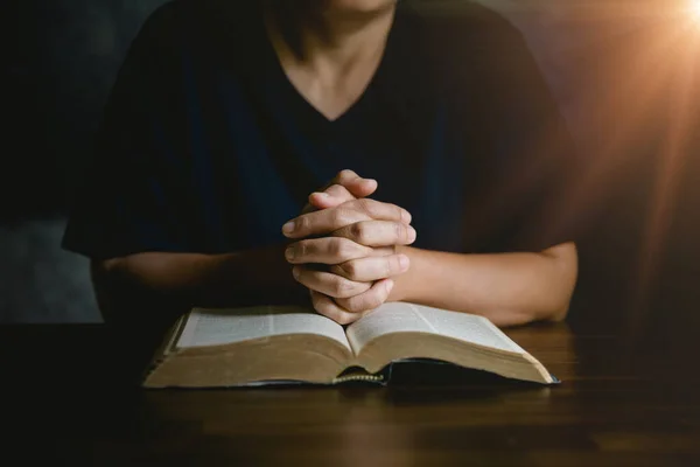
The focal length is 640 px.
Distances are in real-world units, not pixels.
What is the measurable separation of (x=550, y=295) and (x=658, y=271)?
42cm

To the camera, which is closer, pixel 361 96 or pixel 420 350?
pixel 420 350

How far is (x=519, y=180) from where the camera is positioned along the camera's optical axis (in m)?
1.27

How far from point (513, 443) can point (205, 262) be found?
64cm

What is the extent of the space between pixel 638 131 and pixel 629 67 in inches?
5.7

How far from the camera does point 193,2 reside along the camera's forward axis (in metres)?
1.30

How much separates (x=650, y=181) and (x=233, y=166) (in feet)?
2.78

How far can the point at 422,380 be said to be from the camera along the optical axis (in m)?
0.65

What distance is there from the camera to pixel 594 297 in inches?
54.9

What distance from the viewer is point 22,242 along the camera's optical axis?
131 centimetres

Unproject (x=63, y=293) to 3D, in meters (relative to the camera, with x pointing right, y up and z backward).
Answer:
(-0.59, -0.12, -1.32)

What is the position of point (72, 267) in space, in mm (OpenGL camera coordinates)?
(-563, -70, -1302)

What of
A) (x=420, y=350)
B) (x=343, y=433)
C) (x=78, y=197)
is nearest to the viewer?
(x=343, y=433)

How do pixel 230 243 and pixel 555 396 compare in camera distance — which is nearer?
pixel 555 396

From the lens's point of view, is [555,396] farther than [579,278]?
No

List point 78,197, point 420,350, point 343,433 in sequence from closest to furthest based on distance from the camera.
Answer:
1. point 343,433
2. point 420,350
3. point 78,197

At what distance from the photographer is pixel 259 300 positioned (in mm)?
983

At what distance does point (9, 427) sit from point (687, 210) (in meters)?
1.19

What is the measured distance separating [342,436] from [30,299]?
3.40 feet

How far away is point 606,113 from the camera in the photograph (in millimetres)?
1374

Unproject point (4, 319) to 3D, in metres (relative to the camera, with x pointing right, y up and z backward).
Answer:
(-0.71, -0.18, -1.32)

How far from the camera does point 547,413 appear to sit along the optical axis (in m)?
0.56

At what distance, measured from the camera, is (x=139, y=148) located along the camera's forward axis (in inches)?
47.5
